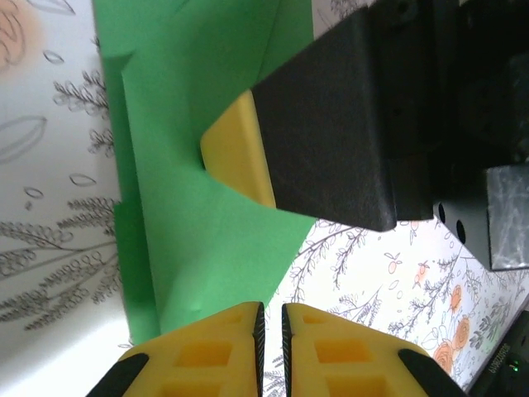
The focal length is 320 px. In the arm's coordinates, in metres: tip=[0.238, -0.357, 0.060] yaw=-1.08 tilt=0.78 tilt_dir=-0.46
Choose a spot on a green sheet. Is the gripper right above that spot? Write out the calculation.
Green sheet: pixel (219, 250)
Where the gripper would land: (204, 283)
Error right in the picture ≈ 0.007 m
Error up in the picture ≈ 0.013 m
Picture right, in the arm's axes = (cos(yaw), sin(yaw)) = (cos(-1.08), sin(-1.08)) = (0.471, -0.882)
Picture up, in the arm's axes = (-sin(yaw), cos(yaw)) = (0.882, 0.471)
Move = error right · picture right + error up · picture up = 0.007 · (0.471, -0.882) + 0.013 · (0.882, 0.471) = (0.015, 0.000) m
Goal = tip + move = (0.238, -0.357) + (0.015, 0.000) = (0.253, -0.357) m
Length of the move = √(0.015² + 0.000²) = 0.015 m
Lined up (within 0.02 m)? 0.015 < 0.02, so yes
